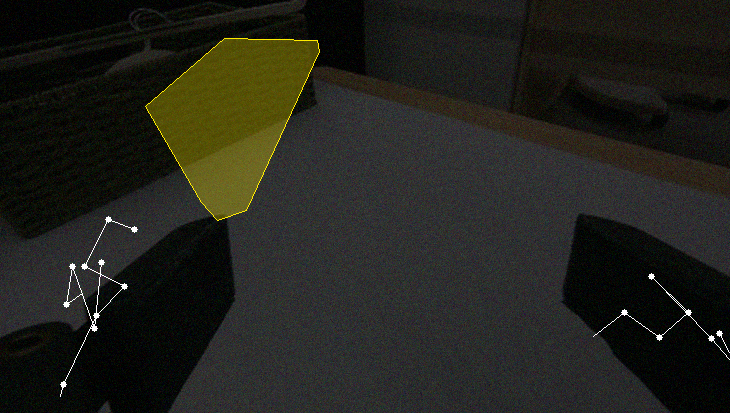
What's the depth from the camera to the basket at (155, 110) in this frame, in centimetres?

about 39.3 centimetres

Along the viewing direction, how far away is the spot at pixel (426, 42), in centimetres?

about 154.2 centimetres

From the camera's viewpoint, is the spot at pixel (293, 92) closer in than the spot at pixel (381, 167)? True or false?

false

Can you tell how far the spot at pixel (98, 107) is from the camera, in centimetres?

about 35.7 centimetres

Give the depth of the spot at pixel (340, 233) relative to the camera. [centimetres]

about 32.8 centimetres

